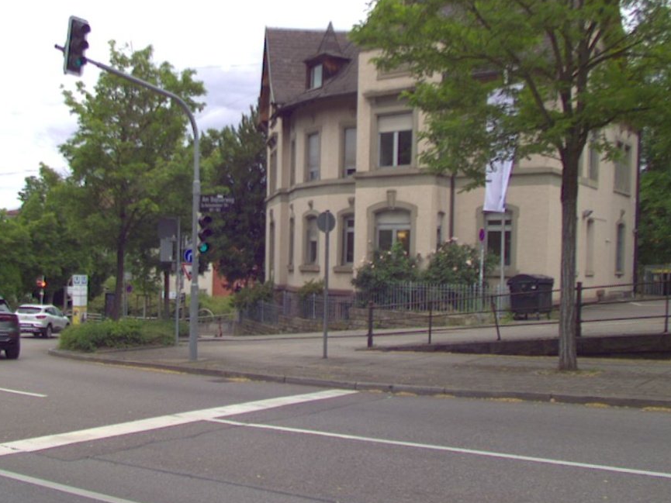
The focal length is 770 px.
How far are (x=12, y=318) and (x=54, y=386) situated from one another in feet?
21.5

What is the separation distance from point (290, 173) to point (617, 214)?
14.7 m

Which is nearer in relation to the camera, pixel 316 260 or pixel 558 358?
pixel 558 358

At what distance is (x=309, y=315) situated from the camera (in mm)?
31889

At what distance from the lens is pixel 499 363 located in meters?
14.2

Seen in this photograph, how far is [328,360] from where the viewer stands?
1552cm

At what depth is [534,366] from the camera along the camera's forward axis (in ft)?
44.6

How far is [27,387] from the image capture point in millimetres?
12804

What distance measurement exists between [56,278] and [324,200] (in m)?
47.1

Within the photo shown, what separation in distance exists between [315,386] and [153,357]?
7147mm

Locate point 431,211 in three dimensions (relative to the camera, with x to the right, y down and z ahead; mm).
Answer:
(3376, -1389, 28720)

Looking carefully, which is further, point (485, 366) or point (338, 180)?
point (338, 180)

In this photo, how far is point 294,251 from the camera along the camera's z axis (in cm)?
3532

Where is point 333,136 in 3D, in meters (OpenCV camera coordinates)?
(-0.14, -4.72, 32.95)

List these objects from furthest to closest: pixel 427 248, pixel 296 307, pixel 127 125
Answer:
pixel 296 307, pixel 427 248, pixel 127 125

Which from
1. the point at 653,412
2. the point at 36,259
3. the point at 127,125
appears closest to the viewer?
the point at 653,412

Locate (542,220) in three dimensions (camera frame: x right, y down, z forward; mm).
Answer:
(7082, -1017, 28262)

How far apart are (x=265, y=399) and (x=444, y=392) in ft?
8.46

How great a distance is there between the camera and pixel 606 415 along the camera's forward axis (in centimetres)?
940

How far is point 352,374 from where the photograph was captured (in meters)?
13.2

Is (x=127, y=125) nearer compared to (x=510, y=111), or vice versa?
(x=510, y=111)

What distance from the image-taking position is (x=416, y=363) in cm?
1430

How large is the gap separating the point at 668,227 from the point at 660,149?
3371 centimetres
